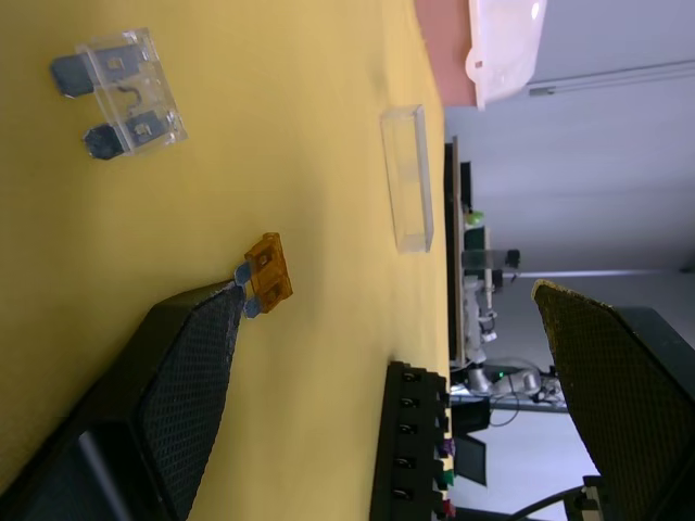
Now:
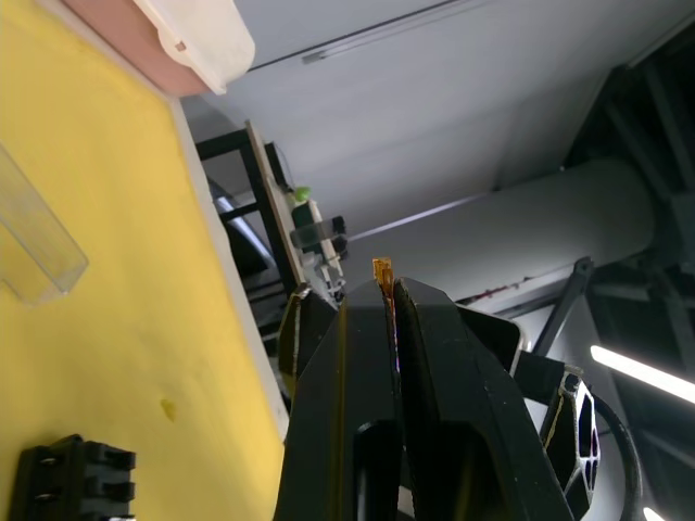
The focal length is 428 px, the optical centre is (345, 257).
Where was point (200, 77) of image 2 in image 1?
[476, 93]
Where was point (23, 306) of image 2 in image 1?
[395, 252]
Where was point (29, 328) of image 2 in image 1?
[395, 270]
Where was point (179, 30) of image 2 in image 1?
[485, 50]
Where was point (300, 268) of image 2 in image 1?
[461, 287]
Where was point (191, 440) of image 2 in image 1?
hidden
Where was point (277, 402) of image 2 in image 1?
hidden
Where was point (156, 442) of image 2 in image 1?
hidden
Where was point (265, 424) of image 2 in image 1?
hidden
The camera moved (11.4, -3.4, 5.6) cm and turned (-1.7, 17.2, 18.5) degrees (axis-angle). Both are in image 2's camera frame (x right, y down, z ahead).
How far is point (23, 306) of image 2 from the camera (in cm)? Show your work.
Match in image 1: (395, 252)
Lens distortion: small
Corrected for the turn = (395, 252) rotated by (1.7, -17.2, -18.5) degrees = (261, 244)
Disparity in x = 261 - 23 = 238 px
Pixels from centre = 261 - 345 = -84 px
Depth = (focal length · move right - pixels from centre · move ahead) / disparity = (428 · 11.4 - (-84) · 5.6) / 238 = (4879.2 - (-470.4)) / 238 = 5349.6 / 238 = 22.5 cm
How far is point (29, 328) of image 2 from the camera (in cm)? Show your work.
Match in image 1: (395, 270)
Lens distortion: small
Corrected for the turn = (395, 270) rotated by (1.7, -17.2, -18.5) degrees = (267, 262)
Disparity in x = 267 - 29 = 238 px
Pixels from centre = 267 - 345 = -78 px
Depth = (focal length · move right - pixels from centre · move ahead) / disparity = (428 · 11.4 - (-78) · 5.6) / 238 = (4879.2 - (-436.8)) / 238 = 5316 / 238 = 22.3 cm
